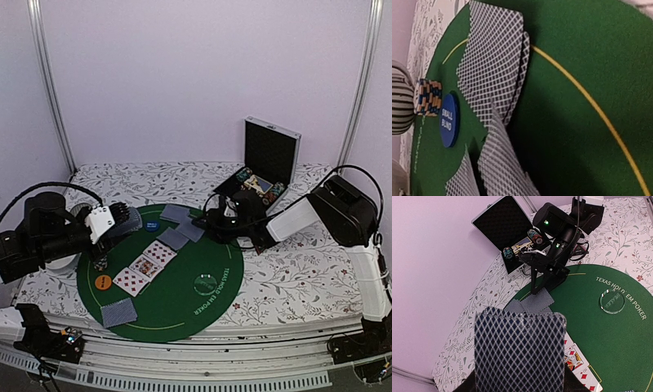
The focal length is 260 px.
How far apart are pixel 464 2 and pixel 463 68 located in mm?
81

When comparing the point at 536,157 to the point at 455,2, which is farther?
the point at 455,2

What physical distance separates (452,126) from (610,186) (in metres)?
0.155

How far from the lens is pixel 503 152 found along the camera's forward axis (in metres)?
0.125

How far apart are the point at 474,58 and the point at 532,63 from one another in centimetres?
6.4

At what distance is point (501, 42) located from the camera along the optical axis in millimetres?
141

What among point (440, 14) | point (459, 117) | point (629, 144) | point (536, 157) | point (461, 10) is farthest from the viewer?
point (440, 14)

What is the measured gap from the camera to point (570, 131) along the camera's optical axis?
3.92 inches

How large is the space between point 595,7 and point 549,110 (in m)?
0.047

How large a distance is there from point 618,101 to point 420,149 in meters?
0.306

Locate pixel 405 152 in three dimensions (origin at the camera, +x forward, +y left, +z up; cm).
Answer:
(46.2, 23.0, -10.9)

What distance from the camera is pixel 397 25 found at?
56.9cm

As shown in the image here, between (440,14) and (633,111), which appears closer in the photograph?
(633,111)

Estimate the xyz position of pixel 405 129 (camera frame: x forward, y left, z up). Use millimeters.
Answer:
(376, 187, -51)

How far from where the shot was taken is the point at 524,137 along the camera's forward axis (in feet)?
0.410

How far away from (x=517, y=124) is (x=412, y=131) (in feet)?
1.086

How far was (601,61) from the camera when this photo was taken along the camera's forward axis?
0.089 m

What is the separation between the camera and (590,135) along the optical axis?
0.299 feet

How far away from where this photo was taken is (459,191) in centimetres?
18.0

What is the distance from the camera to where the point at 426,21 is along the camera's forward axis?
388 millimetres

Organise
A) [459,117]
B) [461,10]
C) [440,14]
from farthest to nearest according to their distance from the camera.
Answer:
1. [440,14]
2. [461,10]
3. [459,117]

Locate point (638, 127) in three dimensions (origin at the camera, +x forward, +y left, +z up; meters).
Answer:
(0.075, -0.037, -0.009)

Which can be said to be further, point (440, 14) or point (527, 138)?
point (440, 14)
